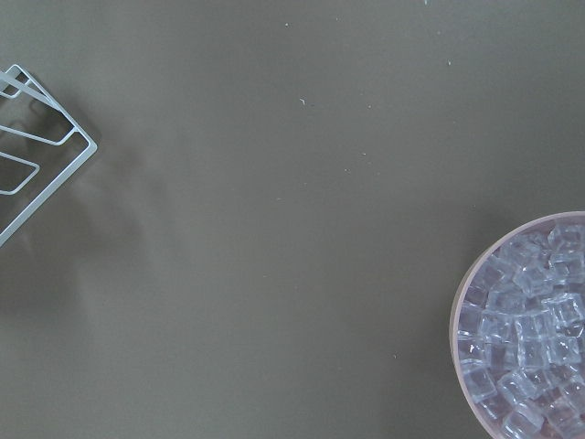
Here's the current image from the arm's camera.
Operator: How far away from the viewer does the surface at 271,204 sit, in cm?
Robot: Depth: 43.7 centimetres.
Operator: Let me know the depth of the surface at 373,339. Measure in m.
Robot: Roughly 0.419 metres from the viewpoint.
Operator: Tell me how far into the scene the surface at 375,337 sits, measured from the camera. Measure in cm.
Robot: Looks like 41.9 centimetres.
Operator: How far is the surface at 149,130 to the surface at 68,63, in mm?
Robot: Estimated: 122 millimetres.
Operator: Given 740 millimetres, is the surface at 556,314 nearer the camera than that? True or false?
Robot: True
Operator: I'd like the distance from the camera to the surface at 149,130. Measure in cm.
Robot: 45.3 centimetres from the camera.
